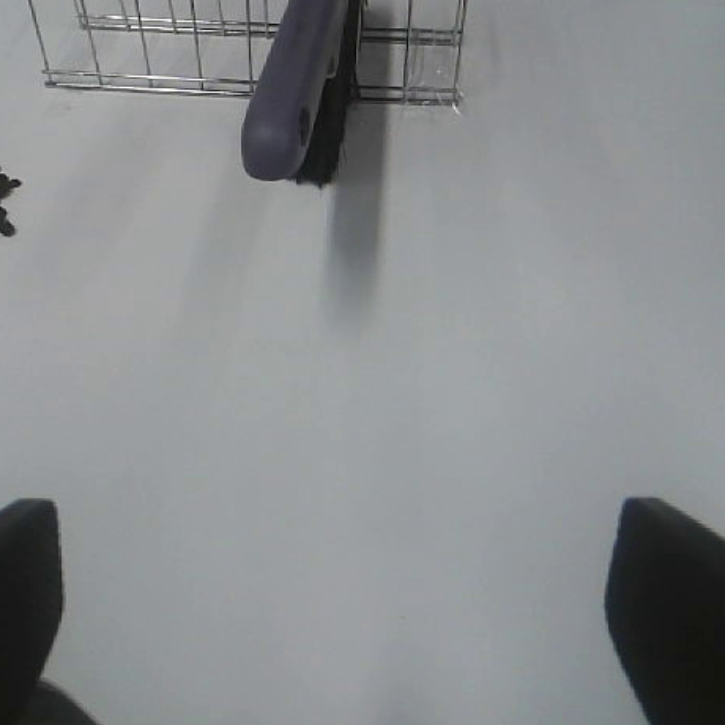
> Current distance from fingertips to the brush at [297, 87] (cm)?
28 cm.
